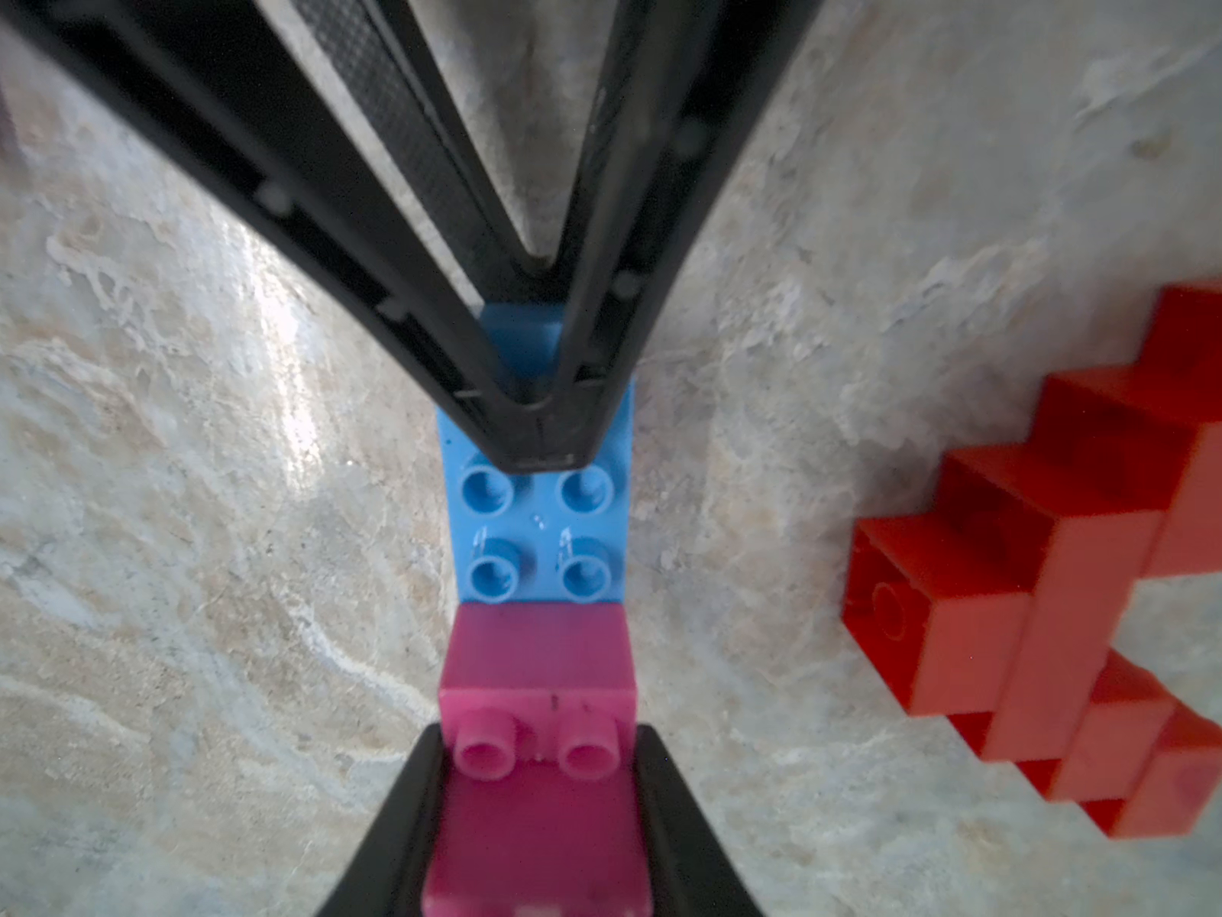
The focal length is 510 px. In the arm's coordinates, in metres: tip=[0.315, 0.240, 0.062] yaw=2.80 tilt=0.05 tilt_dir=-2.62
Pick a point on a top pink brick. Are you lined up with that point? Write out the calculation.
Top pink brick: pixel (537, 841)
Where the gripper would land: (549, 575)
Gap right in the picture: about -0.003 m
Gap up in the picture: about 0.006 m (as if seen from straight overhead; perspective puts the point's pixel below the landing spot)
Picture right, in the arm's axes = (cos(yaw), sin(yaw)) = (cos(2.80), sin(2.80)) = (-0.942, 0.335)
Picture up, in the arm's axes = (-sin(yaw), cos(yaw)) = (-0.335, -0.942)
Move = gap right * picture right + gap up * picture up = -0.003 * (-0.942, 0.335) + 0.006 * (-0.335, -0.942) = (0.001, -0.007) m
New position = tip + move = (0.315, 0.240) + (0.001, -0.007) = (0.316, 0.233) m
Length of the move = sqrt(0.001^2 + (-0.007)^2) = 0.007 m
Lined up (within 0.02 m)? 0.007 < 0.02, so yes
